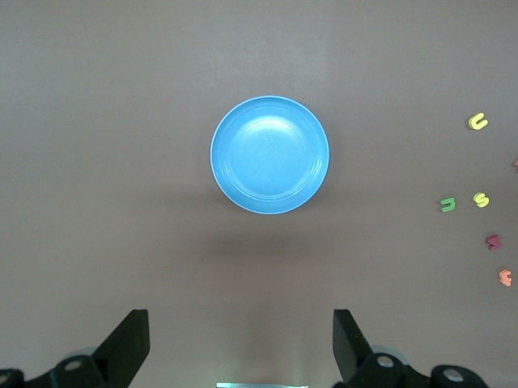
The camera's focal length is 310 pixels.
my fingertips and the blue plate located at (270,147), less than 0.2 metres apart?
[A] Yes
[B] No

B

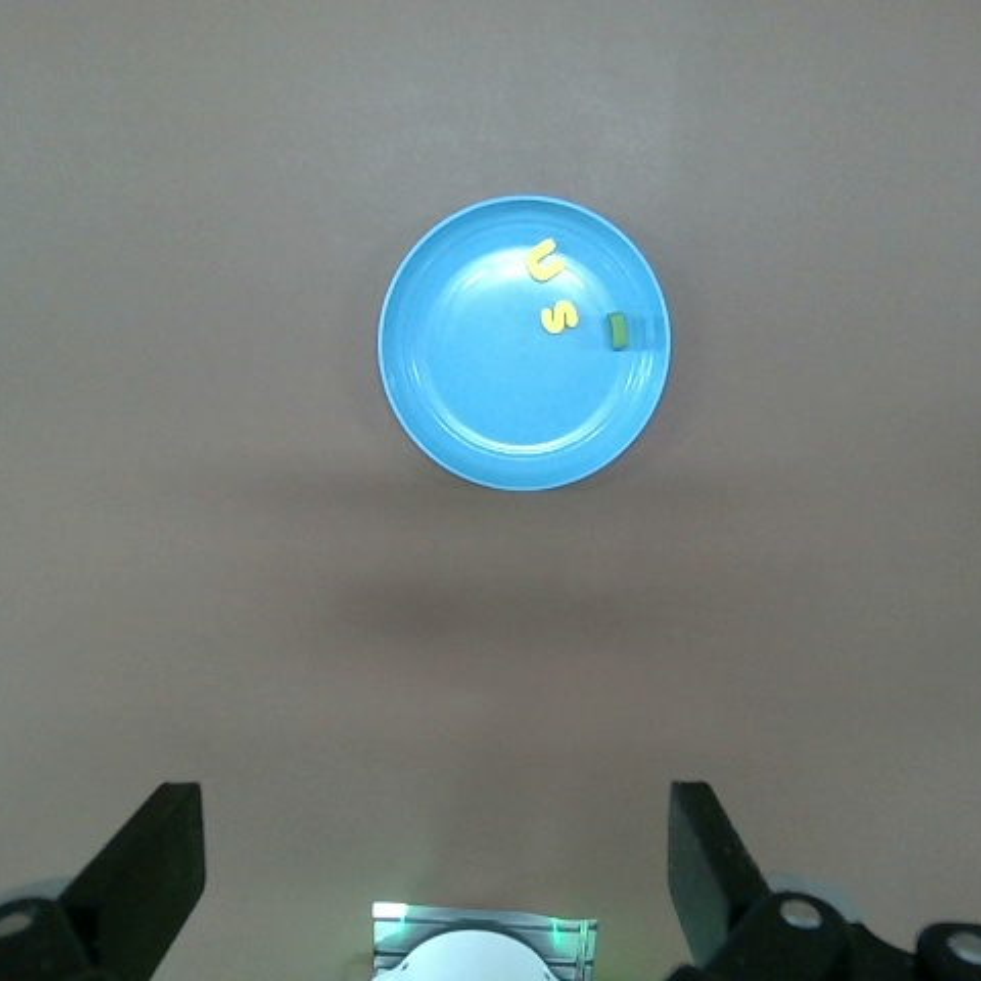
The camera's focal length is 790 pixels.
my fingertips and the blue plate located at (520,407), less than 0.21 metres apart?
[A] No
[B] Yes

A

